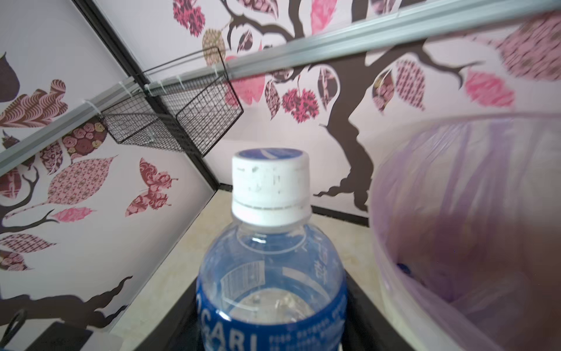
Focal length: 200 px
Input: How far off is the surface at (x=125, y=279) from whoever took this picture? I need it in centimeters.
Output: About 63.0 centimeters
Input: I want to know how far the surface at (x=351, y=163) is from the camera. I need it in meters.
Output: About 0.471 meters
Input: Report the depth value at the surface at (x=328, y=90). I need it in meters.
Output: About 0.377 meters
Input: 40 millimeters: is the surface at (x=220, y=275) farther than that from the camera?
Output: Yep
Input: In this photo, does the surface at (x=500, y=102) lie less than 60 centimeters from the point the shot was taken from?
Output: Yep
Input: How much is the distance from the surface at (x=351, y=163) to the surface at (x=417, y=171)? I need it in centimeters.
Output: About 19.1 centimeters
